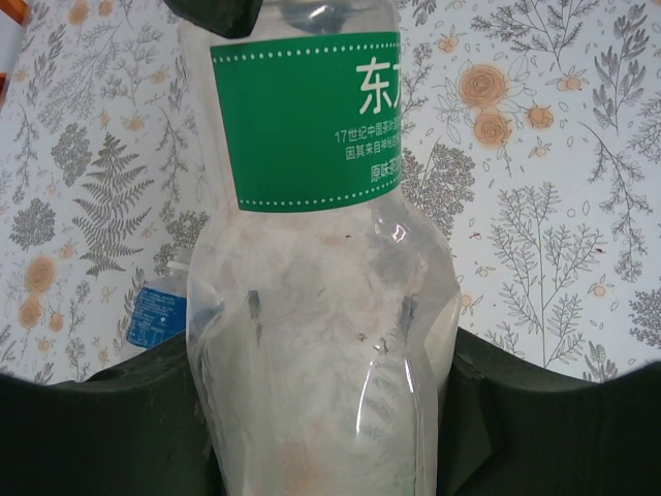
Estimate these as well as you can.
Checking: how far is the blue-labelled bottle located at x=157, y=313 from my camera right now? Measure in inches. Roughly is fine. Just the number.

13

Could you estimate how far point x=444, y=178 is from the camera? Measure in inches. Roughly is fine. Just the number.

14

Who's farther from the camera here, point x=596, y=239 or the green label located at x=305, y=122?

point x=596, y=239

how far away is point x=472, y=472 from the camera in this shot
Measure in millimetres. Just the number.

75

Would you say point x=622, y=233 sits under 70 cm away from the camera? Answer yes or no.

Yes

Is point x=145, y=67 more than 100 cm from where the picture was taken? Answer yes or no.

No

